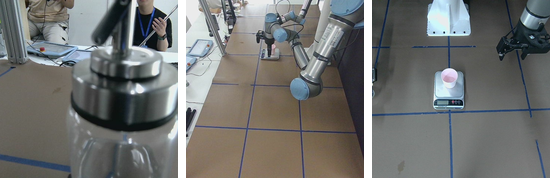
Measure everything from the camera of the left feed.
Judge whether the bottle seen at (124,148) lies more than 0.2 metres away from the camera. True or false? True.
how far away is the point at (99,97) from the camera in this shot 0.284 metres.
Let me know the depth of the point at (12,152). 0.293 metres.
